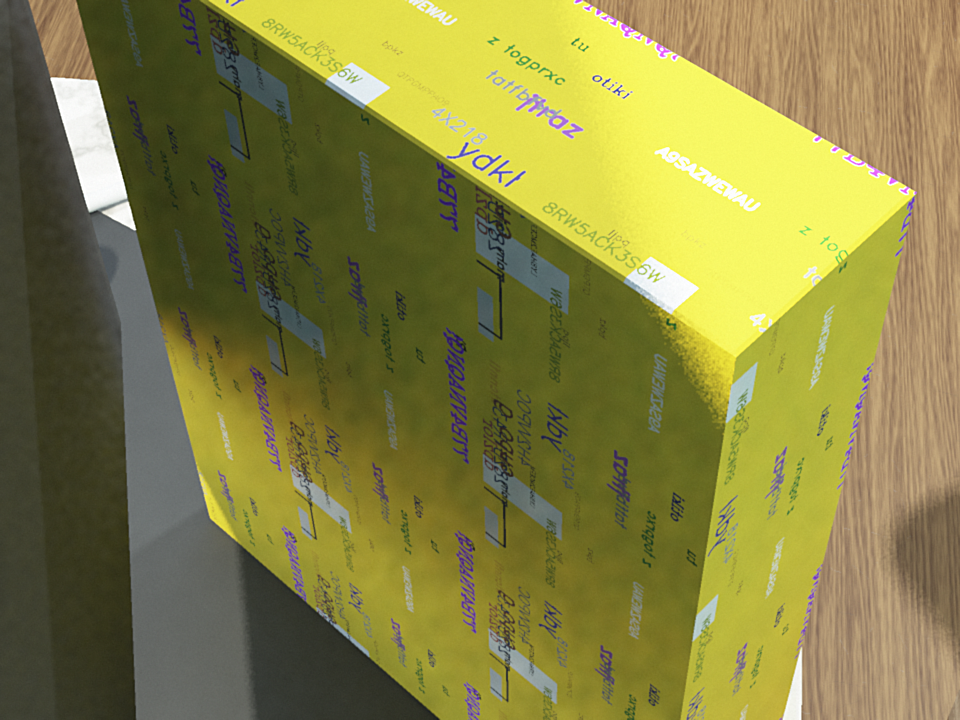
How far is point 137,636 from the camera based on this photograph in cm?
58.3

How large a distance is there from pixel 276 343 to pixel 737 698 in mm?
159

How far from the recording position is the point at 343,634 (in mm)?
580

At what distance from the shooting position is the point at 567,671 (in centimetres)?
45.8

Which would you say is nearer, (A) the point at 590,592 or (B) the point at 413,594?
(A) the point at 590,592

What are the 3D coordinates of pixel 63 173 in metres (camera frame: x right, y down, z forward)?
(-0.112, -0.050, 0.452)

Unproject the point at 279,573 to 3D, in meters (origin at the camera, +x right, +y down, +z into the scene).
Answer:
(-0.070, 0.075, 0.592)

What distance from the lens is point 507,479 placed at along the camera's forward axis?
0.414 m

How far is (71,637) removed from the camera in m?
0.366

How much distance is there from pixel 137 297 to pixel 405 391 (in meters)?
0.285

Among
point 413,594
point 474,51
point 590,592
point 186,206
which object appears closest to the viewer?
point 474,51

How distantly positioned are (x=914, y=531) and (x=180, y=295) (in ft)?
3.622

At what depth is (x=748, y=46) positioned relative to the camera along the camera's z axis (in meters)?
1.898

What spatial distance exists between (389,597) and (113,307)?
12.4cm

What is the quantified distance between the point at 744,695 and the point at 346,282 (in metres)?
0.160

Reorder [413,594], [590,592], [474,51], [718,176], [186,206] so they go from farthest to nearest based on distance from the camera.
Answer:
[413,594] > [186,206] > [590,592] > [474,51] > [718,176]

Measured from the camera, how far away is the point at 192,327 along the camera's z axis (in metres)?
0.509

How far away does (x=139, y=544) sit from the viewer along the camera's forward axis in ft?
1.991

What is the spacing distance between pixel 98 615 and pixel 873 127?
1527mm

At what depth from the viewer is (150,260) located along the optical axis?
1.644ft

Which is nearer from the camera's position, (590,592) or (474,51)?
(474,51)

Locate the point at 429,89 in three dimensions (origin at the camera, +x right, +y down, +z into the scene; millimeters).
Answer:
(-11, -58, 359)
